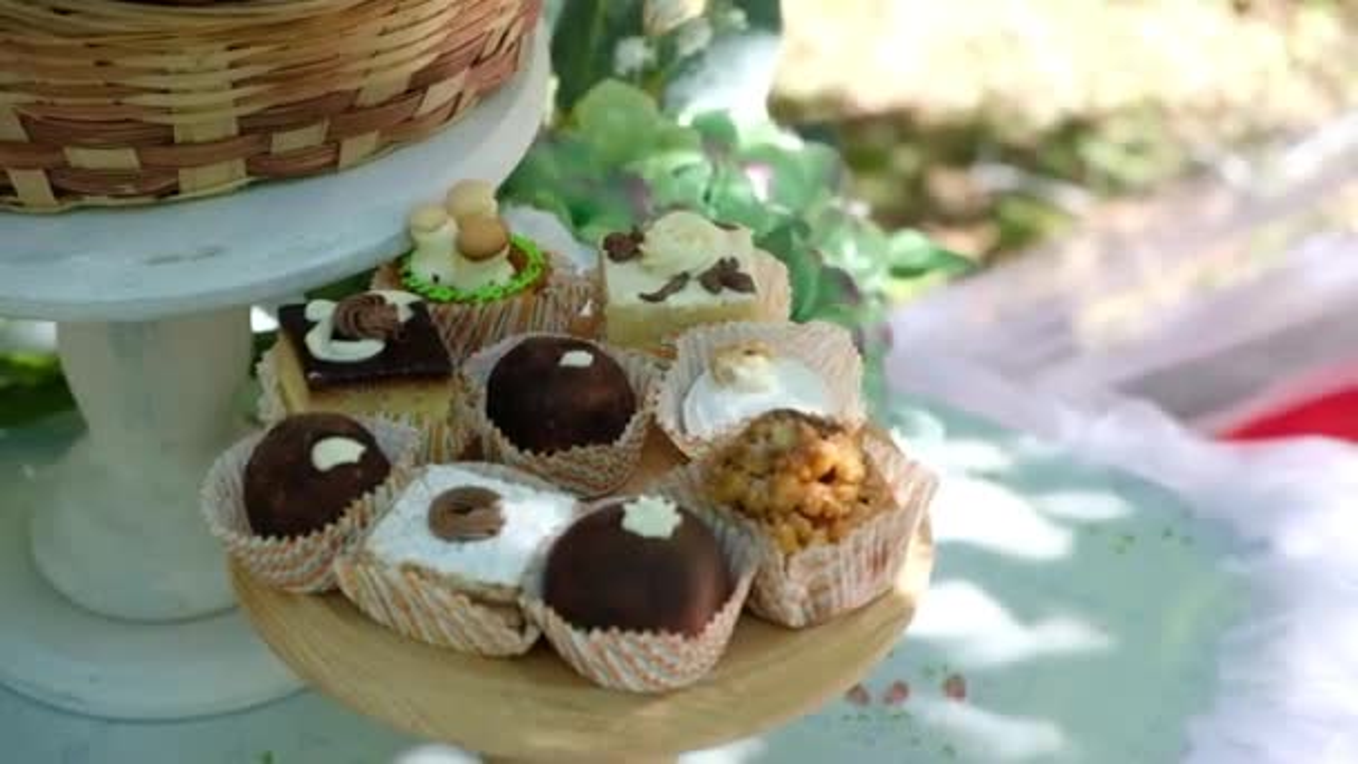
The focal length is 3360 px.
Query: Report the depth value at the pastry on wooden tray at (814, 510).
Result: 76.5cm.
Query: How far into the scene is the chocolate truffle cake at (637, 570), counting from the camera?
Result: 74.1cm.
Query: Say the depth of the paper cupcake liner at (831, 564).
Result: 75.9cm.
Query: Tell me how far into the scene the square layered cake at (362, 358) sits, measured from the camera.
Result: 83.8cm.
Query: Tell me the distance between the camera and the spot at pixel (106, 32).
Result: 75.1cm.
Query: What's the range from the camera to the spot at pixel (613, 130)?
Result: 109.4cm.
